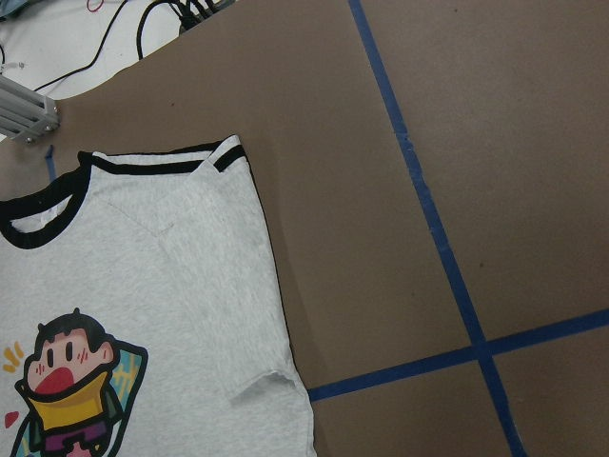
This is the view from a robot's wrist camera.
Which one is farther, camera-wise: the surface at (15, 272) or the surface at (111, 25)?
The surface at (111, 25)
How far from the camera would you say the surface at (445, 438) is? Give it in cm.
31.2cm
I want to know how far the surface at (592, 267) is from the camera. Give it in cm.
30.0cm
Judging by depth only, is the surface at (12, 60) nearer to the viewer than the surface at (361, 145)?
No
Give the depth of the surface at (26, 390) relative to the camera. Give it in cm.
47.7cm
